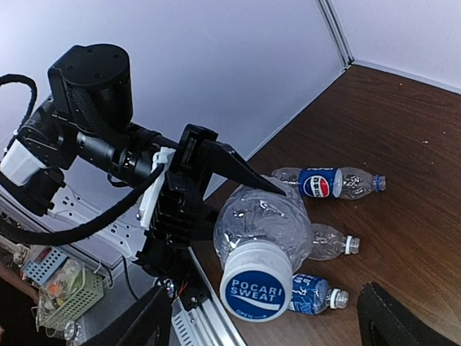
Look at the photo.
[request] To touch the Pepsi bottle at (348, 182) and then the cap at (257, 277), should the gripper travel to the right or left? Format: JSON
[reply] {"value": "left"}
[request] If a scanner bar swept this photo starting at its right side, which would it pass over sooner, the cap at (257, 277) or the Pepsi bottle at (348, 182)? Format: JSON
[reply] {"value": "the Pepsi bottle"}
[request] If an ultrasonic sensor beside the lens pinged both, which echo would return first: the cap at (257, 277) or the Pepsi bottle at (348, 182)? Format: JSON
[reply] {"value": "the cap"}
[request] Suppose a depth-based mist overlay is applied to the picture. Which of the Pepsi bottle at (348, 182) or the cap at (257, 277) would be hidden more by the mist? Format: JSON
[reply] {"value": "the Pepsi bottle"}
